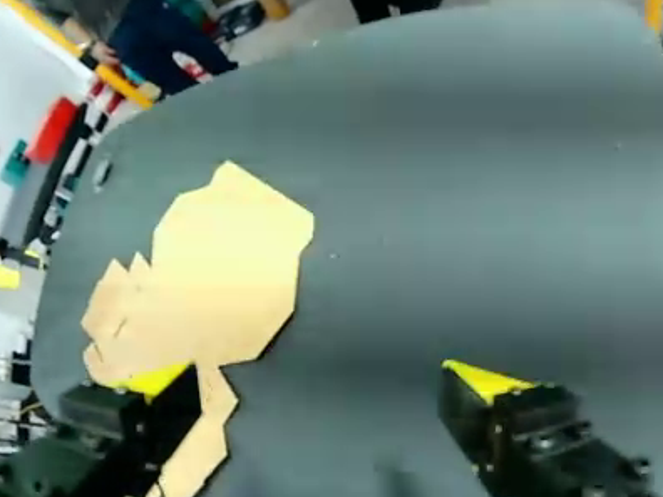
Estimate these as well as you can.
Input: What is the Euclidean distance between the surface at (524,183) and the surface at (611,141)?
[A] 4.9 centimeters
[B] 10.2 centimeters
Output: [B] 10.2 centimeters
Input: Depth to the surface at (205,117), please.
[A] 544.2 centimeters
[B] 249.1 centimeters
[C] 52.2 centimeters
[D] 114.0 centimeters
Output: [C] 52.2 centimeters
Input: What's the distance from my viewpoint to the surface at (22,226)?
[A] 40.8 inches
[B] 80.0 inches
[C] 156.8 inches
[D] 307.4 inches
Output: [A] 40.8 inches
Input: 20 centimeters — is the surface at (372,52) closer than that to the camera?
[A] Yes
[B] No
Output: [B] No
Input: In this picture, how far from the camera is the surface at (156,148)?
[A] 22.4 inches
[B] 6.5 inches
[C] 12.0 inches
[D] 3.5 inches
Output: [A] 22.4 inches
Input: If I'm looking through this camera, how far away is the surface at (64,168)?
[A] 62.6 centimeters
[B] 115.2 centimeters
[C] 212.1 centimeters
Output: [B] 115.2 centimeters
